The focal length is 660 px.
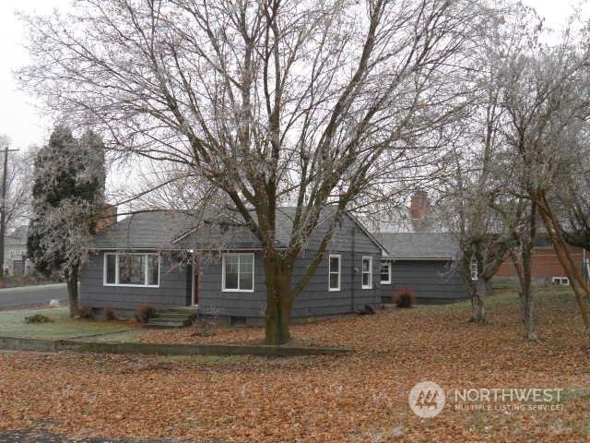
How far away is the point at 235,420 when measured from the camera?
363 inches

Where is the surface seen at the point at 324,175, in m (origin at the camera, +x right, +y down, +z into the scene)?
(0.61, -0.95, 13.72)

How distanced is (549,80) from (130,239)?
17.5 meters

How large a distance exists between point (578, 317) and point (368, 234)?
9935 millimetres

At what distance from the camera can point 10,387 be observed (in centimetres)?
1330

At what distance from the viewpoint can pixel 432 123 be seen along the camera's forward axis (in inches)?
523

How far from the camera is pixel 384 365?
45.3 ft

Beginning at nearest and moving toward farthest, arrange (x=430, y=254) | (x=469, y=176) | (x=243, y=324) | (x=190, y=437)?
(x=190, y=437) < (x=469, y=176) < (x=243, y=324) < (x=430, y=254)

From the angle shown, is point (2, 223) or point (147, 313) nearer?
point (147, 313)

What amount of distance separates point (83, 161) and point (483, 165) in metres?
8.82

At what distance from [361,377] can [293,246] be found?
3.71 metres

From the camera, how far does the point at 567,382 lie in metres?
10.3

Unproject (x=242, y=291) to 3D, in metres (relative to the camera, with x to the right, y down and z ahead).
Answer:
(-1.83, 2.45, 23.08)

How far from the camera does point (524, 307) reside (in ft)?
53.4

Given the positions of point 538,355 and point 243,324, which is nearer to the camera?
point 538,355

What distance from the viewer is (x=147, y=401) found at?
11.0 metres

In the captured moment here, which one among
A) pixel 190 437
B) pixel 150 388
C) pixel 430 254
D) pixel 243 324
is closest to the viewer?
pixel 190 437

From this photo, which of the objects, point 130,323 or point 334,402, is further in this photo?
point 130,323

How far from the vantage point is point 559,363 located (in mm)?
12797

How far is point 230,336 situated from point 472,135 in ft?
32.1

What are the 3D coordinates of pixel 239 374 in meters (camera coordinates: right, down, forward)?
(-1.18, 3.23, 13.88)

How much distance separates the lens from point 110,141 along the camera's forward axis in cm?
1453

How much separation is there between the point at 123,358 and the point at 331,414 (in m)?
9.35
